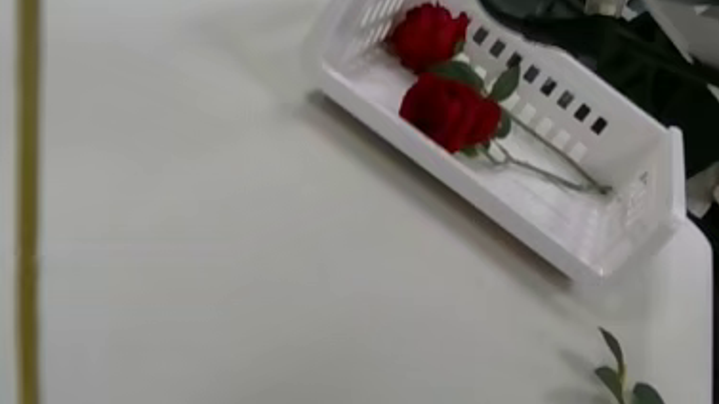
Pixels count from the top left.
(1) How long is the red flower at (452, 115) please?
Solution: 8.8 centimetres.
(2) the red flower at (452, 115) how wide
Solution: 5.9 centimetres.
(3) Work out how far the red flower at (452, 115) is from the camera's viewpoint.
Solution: 68.2 centimetres.
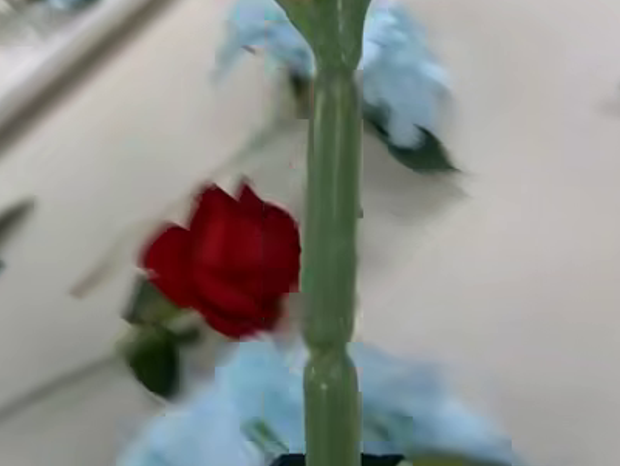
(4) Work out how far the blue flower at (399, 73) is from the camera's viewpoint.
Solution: 37.5 centimetres.
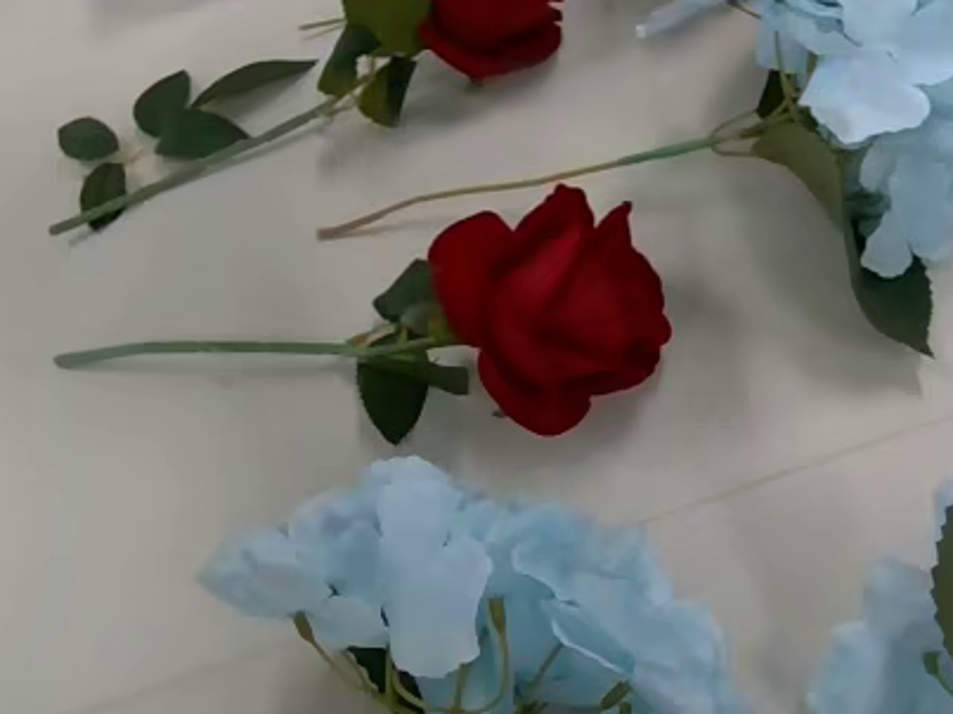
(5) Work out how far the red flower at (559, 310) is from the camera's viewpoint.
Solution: 33.4 centimetres.
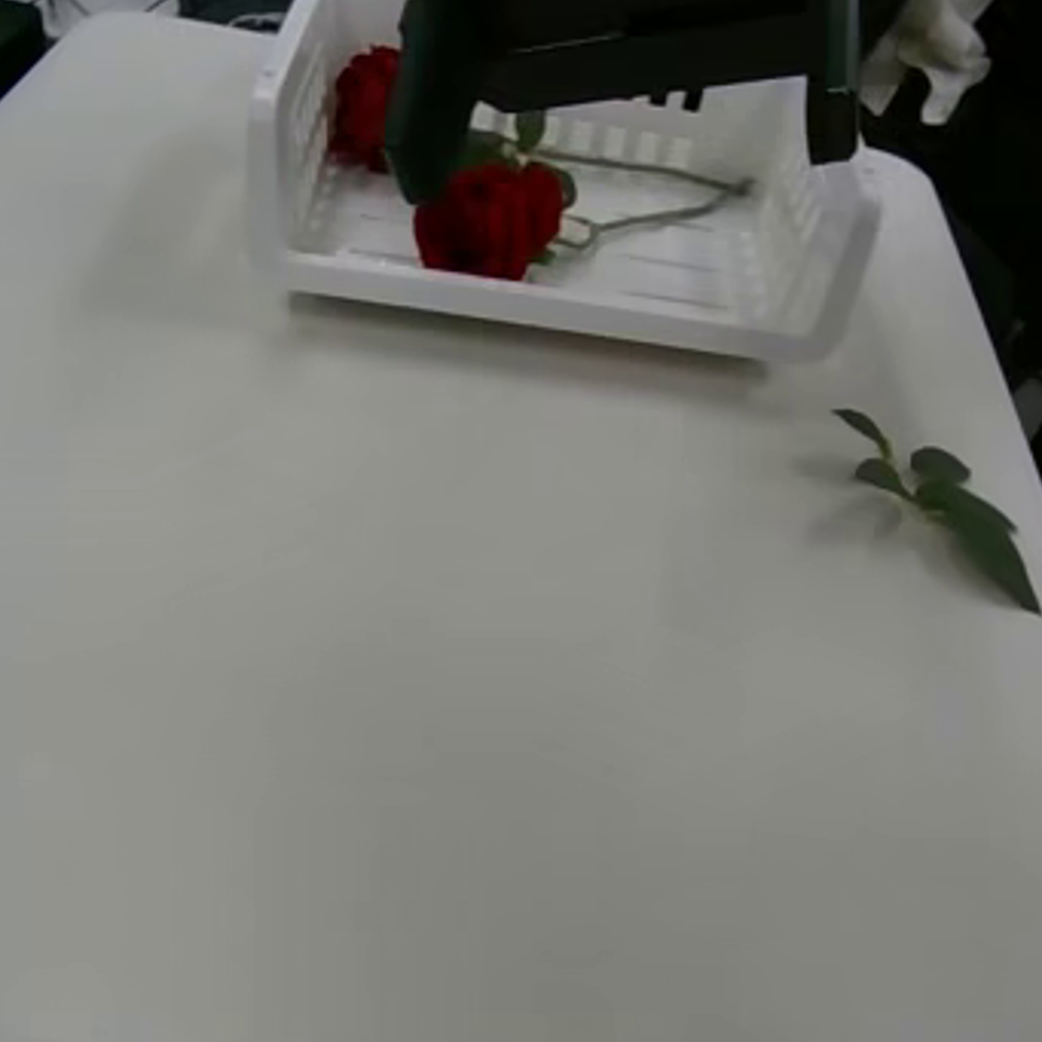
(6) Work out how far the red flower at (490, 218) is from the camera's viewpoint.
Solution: 71.4 centimetres.
